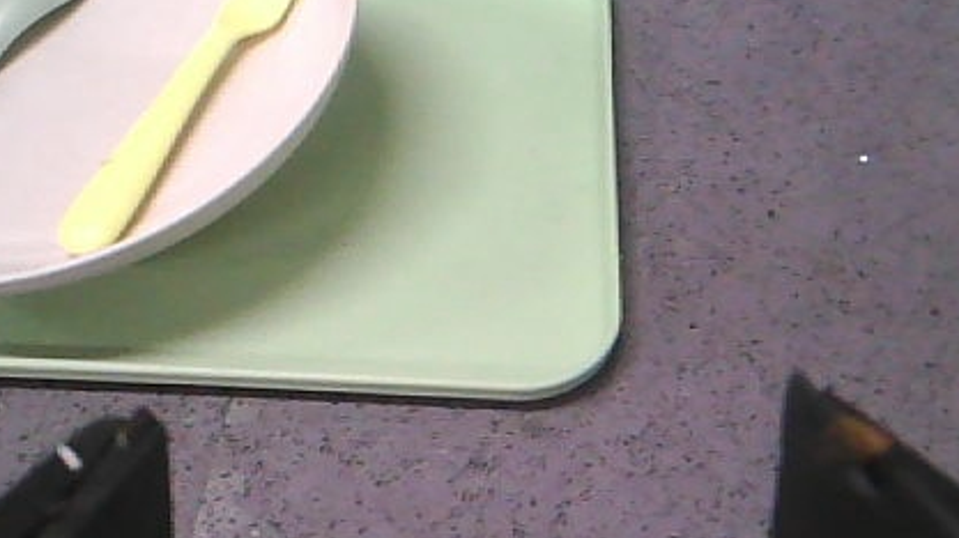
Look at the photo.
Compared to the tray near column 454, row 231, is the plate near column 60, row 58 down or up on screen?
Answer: up
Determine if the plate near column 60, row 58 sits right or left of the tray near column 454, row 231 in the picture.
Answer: left
